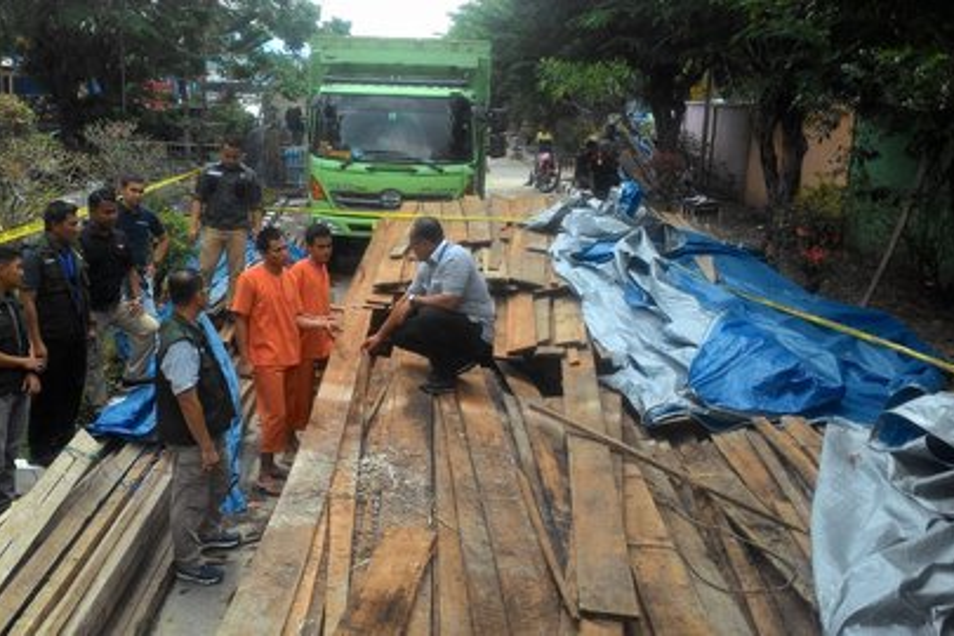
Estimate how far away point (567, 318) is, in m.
7.71
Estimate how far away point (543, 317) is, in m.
7.83
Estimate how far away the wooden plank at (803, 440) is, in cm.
573.4
